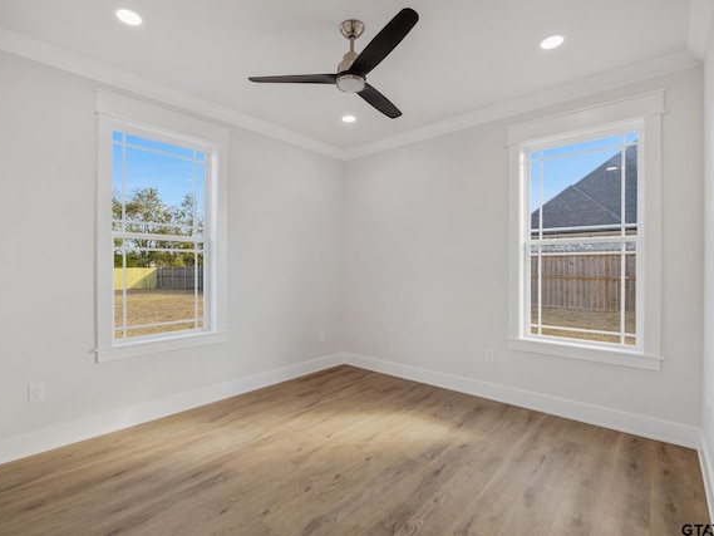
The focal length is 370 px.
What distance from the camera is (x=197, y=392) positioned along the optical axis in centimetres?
341

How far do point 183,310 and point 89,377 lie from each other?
0.92 metres

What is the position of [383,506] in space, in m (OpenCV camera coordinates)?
(0.14, 1.31, 2.05)

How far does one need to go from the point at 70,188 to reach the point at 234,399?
7.48 ft

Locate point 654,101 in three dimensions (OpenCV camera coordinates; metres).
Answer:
(2.24, -1.26, 2.89)

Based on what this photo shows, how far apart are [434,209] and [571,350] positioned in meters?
1.89

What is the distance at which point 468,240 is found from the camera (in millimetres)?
3870

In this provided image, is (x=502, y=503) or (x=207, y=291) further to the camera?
(x=207, y=291)

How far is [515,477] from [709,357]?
1.43 metres

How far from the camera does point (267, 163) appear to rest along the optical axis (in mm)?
4041

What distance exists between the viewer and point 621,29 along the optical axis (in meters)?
2.48

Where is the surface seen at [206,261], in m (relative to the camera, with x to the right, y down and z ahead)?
(-1.49, -0.06, 3.60)

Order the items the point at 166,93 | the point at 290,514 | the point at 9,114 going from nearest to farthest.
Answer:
the point at 290,514 → the point at 9,114 → the point at 166,93

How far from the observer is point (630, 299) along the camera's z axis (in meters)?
3.12

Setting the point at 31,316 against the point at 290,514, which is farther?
the point at 31,316

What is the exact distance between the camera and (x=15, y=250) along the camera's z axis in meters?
2.42

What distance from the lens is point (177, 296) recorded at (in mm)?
3410

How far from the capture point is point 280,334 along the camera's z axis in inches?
165

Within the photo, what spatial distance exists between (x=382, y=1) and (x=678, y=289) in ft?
9.39

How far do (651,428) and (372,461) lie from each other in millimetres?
2169

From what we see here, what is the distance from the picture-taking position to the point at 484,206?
376 centimetres

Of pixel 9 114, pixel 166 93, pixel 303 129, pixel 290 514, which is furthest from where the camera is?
pixel 303 129

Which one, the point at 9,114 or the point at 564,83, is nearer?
the point at 9,114
